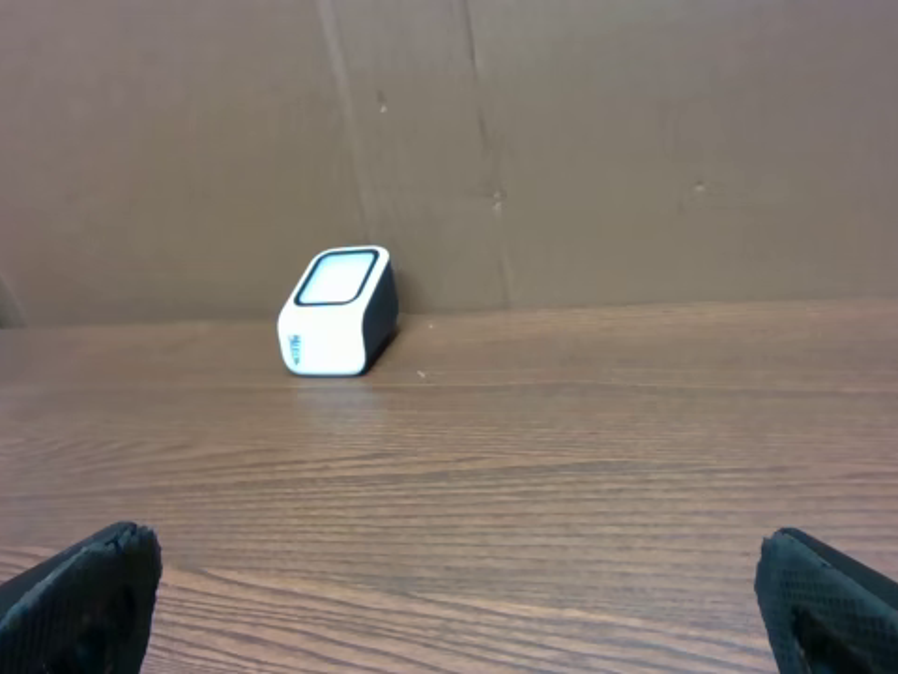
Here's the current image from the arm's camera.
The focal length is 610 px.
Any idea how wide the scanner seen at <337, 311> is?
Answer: Around 4.5 in across.
